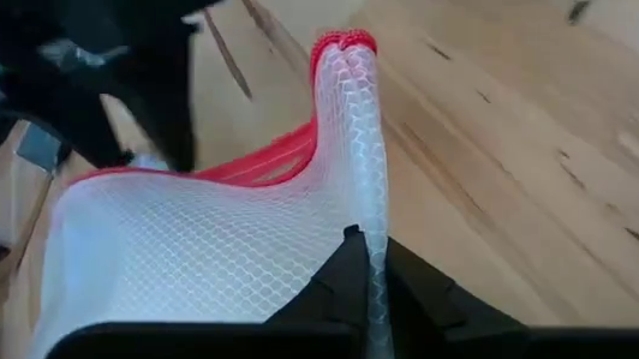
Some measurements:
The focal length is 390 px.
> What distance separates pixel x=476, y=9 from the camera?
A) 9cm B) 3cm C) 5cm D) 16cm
D
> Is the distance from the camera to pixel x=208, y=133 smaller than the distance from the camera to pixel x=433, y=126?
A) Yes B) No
B
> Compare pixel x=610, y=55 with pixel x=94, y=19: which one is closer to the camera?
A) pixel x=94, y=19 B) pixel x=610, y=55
B
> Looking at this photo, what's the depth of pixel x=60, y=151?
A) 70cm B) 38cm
B
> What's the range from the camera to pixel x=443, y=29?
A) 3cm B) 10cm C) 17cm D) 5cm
C
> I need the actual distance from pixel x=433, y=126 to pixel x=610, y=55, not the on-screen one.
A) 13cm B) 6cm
B
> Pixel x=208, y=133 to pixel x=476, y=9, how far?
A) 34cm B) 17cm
B
